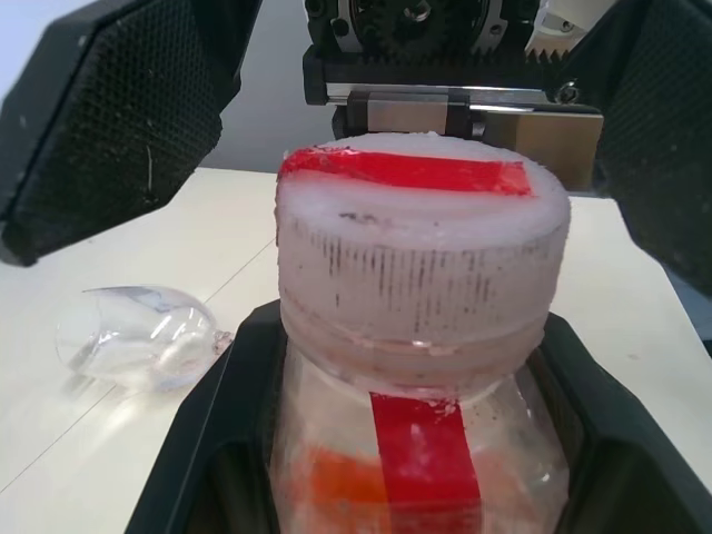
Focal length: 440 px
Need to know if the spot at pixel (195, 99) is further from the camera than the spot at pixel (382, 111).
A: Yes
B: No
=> B
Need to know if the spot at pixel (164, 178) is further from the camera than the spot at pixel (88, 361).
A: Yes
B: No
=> B
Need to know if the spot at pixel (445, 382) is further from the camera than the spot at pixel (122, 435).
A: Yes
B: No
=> B
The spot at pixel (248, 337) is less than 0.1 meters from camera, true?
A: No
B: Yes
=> B
